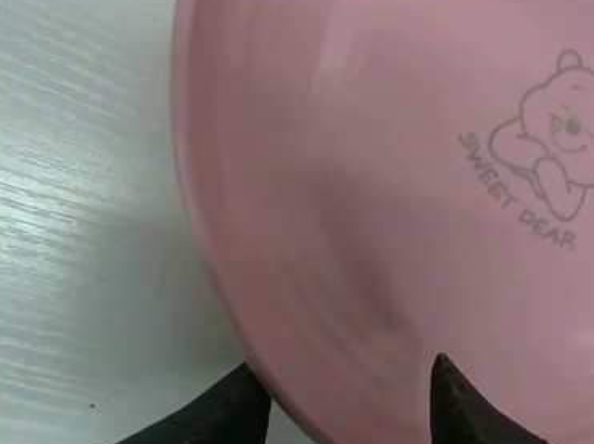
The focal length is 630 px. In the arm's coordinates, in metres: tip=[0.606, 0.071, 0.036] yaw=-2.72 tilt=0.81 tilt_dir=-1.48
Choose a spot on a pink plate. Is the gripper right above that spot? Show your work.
Pink plate: pixel (549, 190)
Going straight down, the gripper lands at: (345, 362)
Gap right in the image ≈ 0.051 m
Gap up in the image ≈ 0.041 m
Image right, in the arm's axes = (cos(yaw), sin(yaw)) = (cos(-2.72), sin(-2.72)) = (-0.912, -0.409)
Image up, in the arm's axes = (-sin(yaw), cos(yaw)) = (0.409, -0.912)
Move = gap right * image right + gap up * image up = 0.051 * (-0.912, -0.409) + 0.041 * (0.409, -0.912) = (-0.030, -0.058) m
Target = tip + move = (0.606, 0.071) + (-0.030, -0.058) = (0.576, 0.013) m
Length of the move = sqrt((-0.030)^2 + (-0.058)^2) = 0.065 m
Lined up (within 0.02 m)? 0.065 >= 0.02, so no
